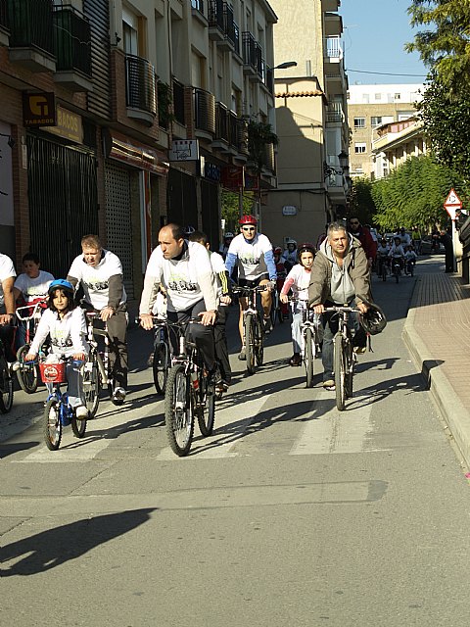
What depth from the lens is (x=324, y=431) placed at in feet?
30.3

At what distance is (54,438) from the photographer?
880 centimetres

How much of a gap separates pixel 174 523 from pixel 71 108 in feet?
51.7

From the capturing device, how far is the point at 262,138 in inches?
1583

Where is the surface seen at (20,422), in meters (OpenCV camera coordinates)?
(-2.09, 1.06, 10.59)

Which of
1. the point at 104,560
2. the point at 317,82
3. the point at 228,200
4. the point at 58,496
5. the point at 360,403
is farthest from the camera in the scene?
the point at 317,82

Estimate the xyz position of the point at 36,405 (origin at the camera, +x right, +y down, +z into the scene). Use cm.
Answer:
(-216, 100, 1188)

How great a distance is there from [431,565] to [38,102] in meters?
14.8

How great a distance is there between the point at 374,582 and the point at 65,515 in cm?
231

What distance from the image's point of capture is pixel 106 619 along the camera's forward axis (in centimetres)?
448

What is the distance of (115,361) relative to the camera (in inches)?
437

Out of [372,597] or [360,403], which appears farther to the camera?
[360,403]

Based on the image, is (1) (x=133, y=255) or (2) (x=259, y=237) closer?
(2) (x=259, y=237)

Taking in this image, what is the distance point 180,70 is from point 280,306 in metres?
11.5

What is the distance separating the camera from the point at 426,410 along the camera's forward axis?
10133 millimetres

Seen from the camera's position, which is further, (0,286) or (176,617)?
(0,286)

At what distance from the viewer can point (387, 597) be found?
4.65 meters

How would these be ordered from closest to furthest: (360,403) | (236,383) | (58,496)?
(58,496)
(360,403)
(236,383)

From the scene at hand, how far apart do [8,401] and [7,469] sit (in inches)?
126

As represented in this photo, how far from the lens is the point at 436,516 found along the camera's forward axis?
607cm

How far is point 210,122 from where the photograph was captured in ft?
104

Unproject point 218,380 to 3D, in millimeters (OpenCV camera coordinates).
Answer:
(-164, 679, 11023)

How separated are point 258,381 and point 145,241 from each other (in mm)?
14660
